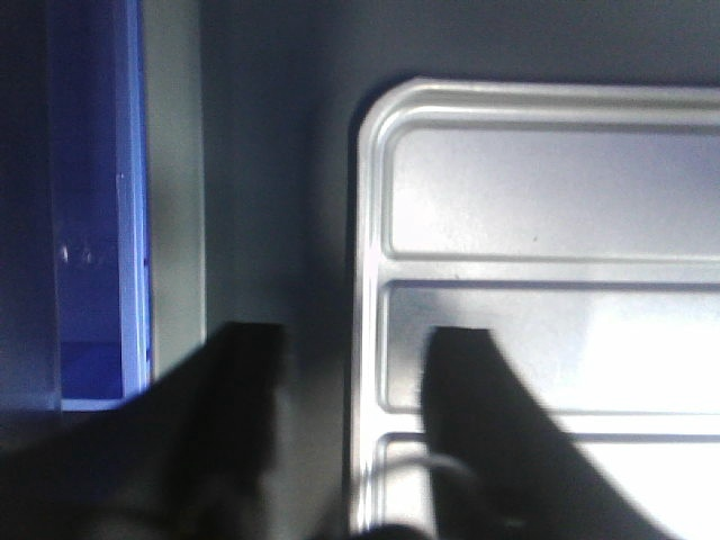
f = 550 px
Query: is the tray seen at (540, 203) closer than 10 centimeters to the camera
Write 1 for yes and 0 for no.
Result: 0
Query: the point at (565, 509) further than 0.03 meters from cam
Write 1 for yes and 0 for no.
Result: 1
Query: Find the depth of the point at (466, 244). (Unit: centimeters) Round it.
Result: approx. 16 centimeters
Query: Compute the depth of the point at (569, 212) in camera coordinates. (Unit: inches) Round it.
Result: approx. 6 inches
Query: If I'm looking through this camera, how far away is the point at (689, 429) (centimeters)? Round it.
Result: approx. 16 centimeters
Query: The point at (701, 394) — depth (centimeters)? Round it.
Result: approx. 16 centimeters
